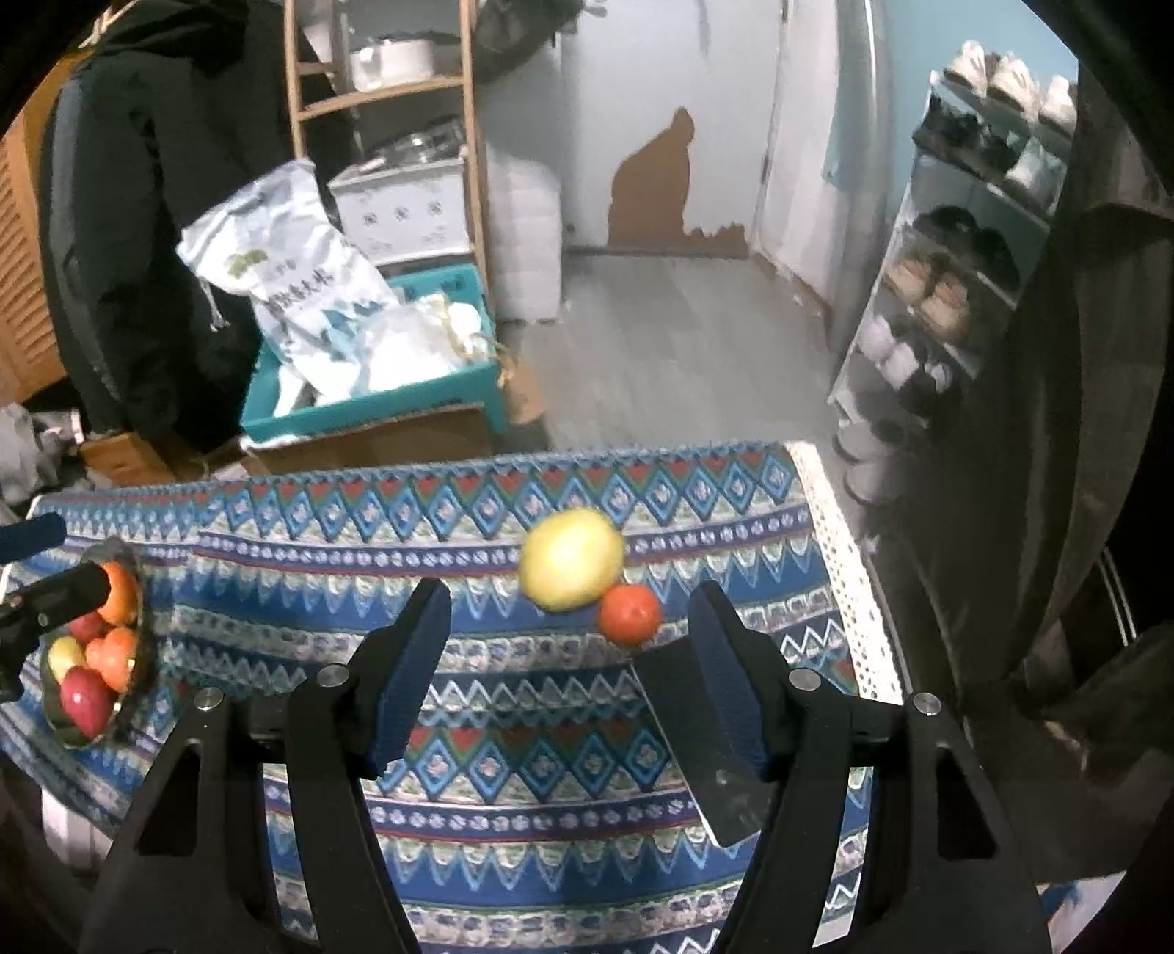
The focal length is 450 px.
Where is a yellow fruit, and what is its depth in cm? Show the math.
Position in the image: (572, 555)
Opposite edges: (519, 570), (623, 549)
Apparent size = √((623 − 519)² + (570 − 549)²) = 106 px
True size ≈ 7.4 cm
Depth = focal length × true size ÷ apparent size = 450 × 7.4 ÷ 106 = 31.4 cm
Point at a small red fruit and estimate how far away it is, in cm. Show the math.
Position in the image: (629, 607)
Opposite edges: (599, 616), (661, 616)
Apparent size = 661 − 599 = 62 px
True size ≈ 4.3 cm
Depth = focal length × true size ÷ apparent size = 450 × 4.3 ÷ 62 = 31.2 cm
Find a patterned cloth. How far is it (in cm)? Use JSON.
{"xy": [536, 820], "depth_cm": 23.4}
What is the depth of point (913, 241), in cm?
62.9
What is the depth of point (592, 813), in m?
0.24
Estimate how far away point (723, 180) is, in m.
1.32
